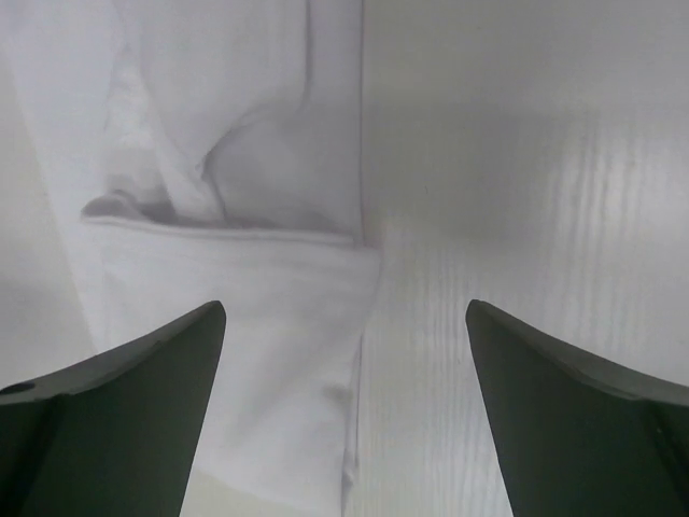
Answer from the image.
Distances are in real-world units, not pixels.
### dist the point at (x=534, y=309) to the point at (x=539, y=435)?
~10.2 centimetres

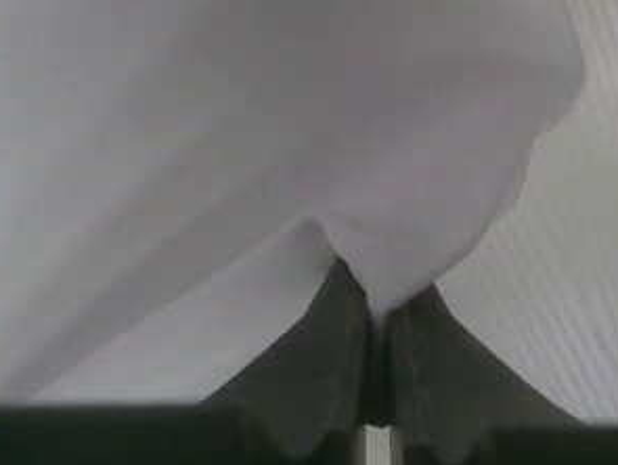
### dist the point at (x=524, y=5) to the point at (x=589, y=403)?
~11.2 centimetres

